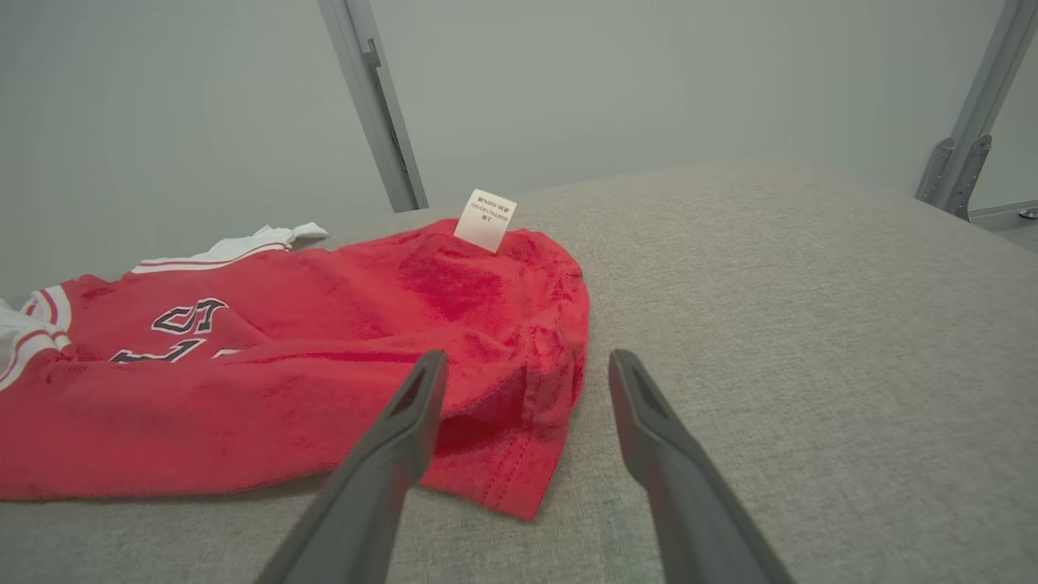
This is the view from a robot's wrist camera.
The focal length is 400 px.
> Say someone nudges the garment at <207, 371> straight toward the middle of the picture. Would it slide left or right?
Right.
> With the camera turning leftward, would whatever is at the centre of the current view leave the shot earlier or later than the garment at <207, 371>?
Earlier.
